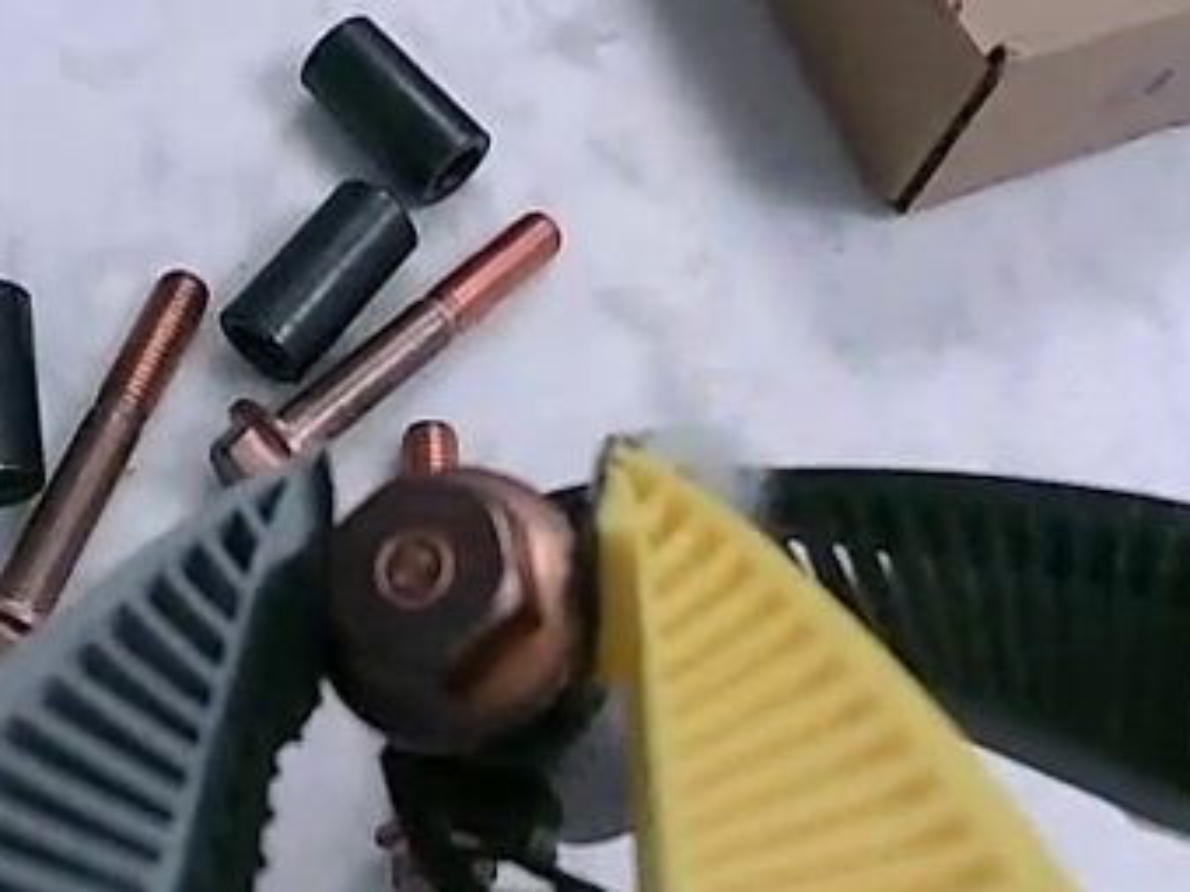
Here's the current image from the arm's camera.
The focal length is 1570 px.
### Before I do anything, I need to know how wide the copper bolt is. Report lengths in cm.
Approx. 1.9 centimeters

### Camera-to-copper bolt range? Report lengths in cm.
Approx. 11.7 centimeters

